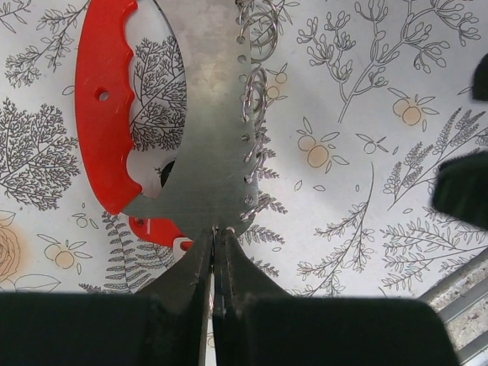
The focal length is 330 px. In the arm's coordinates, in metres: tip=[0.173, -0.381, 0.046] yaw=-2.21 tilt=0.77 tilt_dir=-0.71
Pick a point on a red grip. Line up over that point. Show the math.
Red grip: pixel (105, 99)
Going straight down, the gripper lands at: (210, 227)
Gap right in the picture ≈ -0.055 m
Gap up in the picture ≈ 0.067 m
Picture right, in the arm's axes = (cos(yaw), sin(yaw)) = (cos(-2.21), sin(-2.21)) = (-0.597, -0.803)
Picture up, in the arm's axes = (-sin(yaw), cos(yaw)) = (0.803, -0.597)
Move = gap right * picture right + gap up * picture up = -0.055 * (-0.597, -0.803) + 0.067 * (0.803, -0.597) = (0.087, 0.004) m
New position = tip + move = (0.173, -0.381) + (0.087, 0.004) = (0.260, -0.377) m
Distance to move = sqrt(0.087^2 + 0.004^2) = 0.087 m
Lined up to begin with (within 0.02 m)? 0.087 >= 0.02, so no
